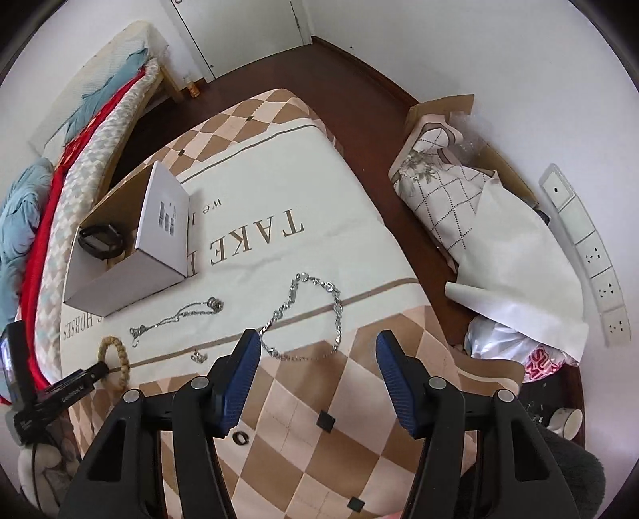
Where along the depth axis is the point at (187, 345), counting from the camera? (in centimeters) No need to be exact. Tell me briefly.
From the viewpoint of this photo, the point at (187, 345) is 20 cm away.
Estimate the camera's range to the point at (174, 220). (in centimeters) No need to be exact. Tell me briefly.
The camera sees the point at (174, 220) at a depth of 22 cm.
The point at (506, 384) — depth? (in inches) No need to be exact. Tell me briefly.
In camera coordinates, the point at (506, 384) has a depth of 7 in.
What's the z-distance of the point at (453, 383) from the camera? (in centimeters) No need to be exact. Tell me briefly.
The distance between the lens and the point at (453, 383) is 15 cm.
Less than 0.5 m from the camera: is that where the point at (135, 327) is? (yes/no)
yes
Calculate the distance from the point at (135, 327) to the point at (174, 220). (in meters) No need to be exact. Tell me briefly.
The distance separating the point at (135, 327) and the point at (174, 220) is roughly 0.13 m.
